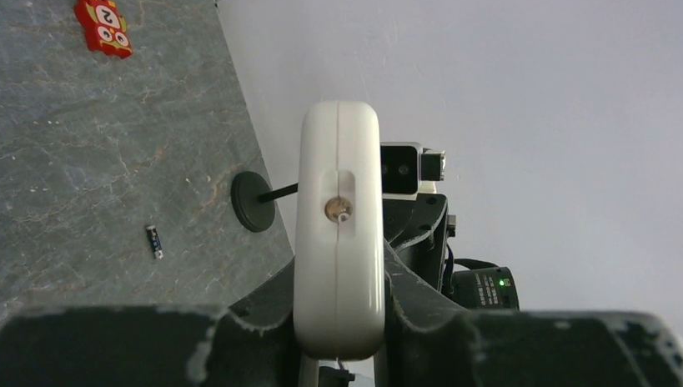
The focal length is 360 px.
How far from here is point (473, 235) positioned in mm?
722

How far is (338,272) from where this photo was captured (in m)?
0.067

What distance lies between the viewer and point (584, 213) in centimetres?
65.4

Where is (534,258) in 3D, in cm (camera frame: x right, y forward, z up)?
(38.1, 69.5, -12.9)

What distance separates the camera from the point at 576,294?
0.683m

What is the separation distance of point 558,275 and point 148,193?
72.7 cm

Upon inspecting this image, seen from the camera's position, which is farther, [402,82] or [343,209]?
[402,82]

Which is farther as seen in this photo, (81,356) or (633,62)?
(633,62)

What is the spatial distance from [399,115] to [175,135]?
16.31 inches

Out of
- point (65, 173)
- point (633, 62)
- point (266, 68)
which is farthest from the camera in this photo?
point (266, 68)

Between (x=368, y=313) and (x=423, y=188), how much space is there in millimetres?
242

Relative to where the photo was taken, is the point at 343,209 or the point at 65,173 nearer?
the point at 343,209

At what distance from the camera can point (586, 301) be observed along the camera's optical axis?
68.0 centimetres

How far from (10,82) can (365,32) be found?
56.0 centimetres

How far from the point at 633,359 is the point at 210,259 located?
56.4cm

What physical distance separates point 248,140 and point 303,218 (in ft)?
2.232

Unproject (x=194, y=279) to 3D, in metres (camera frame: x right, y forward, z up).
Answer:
(-0.205, 0.505, -0.121)

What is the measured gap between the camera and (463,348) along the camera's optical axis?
1.27 inches

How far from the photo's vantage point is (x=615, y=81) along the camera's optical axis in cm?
60.4

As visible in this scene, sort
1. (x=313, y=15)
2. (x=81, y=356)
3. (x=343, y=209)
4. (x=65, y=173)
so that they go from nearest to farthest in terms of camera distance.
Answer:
(x=81, y=356), (x=343, y=209), (x=65, y=173), (x=313, y=15)

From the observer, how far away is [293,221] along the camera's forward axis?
0.789 metres

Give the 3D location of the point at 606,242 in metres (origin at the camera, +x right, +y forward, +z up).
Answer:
(0.496, 0.651, -0.091)

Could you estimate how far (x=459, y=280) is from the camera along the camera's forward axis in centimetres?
30.3
